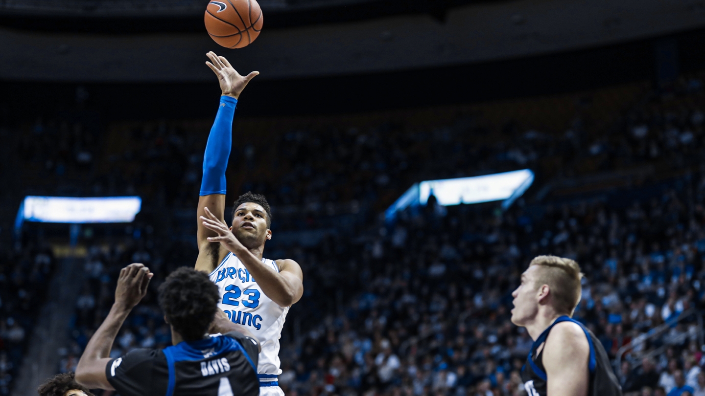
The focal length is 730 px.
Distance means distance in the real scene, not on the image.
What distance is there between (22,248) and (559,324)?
777 inches

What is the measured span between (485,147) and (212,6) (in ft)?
55.2

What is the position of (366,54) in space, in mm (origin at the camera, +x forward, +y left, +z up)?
(22984, -452, 4495)

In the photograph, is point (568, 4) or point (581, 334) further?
point (568, 4)

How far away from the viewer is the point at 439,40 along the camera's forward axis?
22.0m

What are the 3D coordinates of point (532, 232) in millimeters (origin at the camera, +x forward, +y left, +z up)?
(18703, -4579, -891)

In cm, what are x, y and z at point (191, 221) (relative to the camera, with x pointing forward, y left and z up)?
(2228, 488, -71)

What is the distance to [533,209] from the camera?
20078 millimetres

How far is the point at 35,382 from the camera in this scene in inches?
693

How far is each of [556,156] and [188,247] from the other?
11.0m

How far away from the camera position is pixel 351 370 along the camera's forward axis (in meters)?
15.9

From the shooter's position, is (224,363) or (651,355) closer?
(224,363)

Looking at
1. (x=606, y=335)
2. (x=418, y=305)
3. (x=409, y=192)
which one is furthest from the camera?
(x=409, y=192)

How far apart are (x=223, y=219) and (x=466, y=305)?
1290cm

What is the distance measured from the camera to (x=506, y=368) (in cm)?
1421

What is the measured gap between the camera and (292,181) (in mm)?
23531

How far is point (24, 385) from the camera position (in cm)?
1748

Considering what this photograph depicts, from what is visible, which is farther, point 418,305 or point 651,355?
point 418,305

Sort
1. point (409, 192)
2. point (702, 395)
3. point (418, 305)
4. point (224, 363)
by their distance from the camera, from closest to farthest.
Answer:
1. point (224, 363)
2. point (702, 395)
3. point (418, 305)
4. point (409, 192)

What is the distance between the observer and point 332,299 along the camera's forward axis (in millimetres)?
19281

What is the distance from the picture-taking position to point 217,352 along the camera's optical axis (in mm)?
3328

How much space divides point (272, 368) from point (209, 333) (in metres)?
0.88

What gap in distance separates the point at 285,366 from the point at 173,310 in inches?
547
